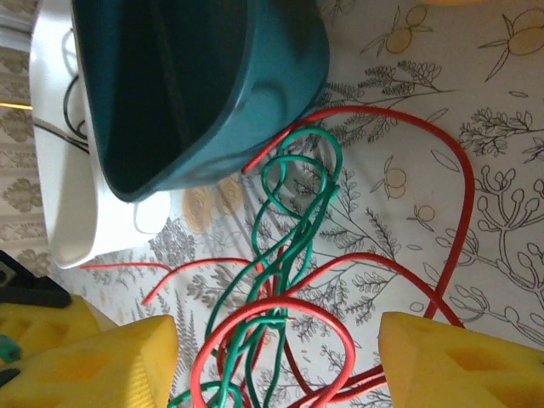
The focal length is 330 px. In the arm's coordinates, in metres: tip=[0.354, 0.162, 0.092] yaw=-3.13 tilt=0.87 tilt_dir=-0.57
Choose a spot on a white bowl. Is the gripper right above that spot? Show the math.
White bowl: pixel (65, 167)
Spot straight below the gripper: (400, 279)
Offset right in the image ≈ -0.348 m
Offset up in the image ≈ 0.078 m
Image right, in the arm's axes = (cos(yaw), sin(yaw)) = (cos(-3.13), sin(-3.13)) = (-1.000, -0.012)
Image up, in the arm's axes = (-sin(yaw), cos(yaw)) = (0.012, -1.000)
Move = offset right × image right + offset up × image up = -0.348 × (-1.000, -0.012) + 0.078 × (0.012, -1.000) = (0.349, -0.074) m
New position = tip + move = (0.354, 0.162) + (0.349, -0.074) = (0.703, 0.088) m
Distance to move = √(0.349² + (-0.074)²) = 0.357 m
Lined up (within 0.02 m)? 0.357 ≥ 0.02, so no
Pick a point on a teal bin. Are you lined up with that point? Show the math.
Teal bin: pixel (193, 81)
Spot straight below the gripper: (400, 279)
Offset right in the image ≈ -0.151 m
Offset up in the image ≈ 0.128 m
Image right, in the arm's axes = (cos(yaw), sin(yaw)) = (cos(-3.13), sin(-3.13)) = (-1.000, -0.012)
Image up, in the arm's axes = (-sin(yaw), cos(yaw)) = (0.012, -1.000)
Move = offset right × image right + offset up × image up = -0.151 × (-1.000, -0.012) + 0.128 × (0.012, -1.000) = (0.153, -0.126) m
New position = tip + move = (0.354, 0.162) + (0.153, -0.126) = (0.507, 0.036) m
Distance to move = √(0.153² + (-0.126)²) = 0.198 m
Lined up (within 0.02 m)? 0.198 ≥ 0.02, so no
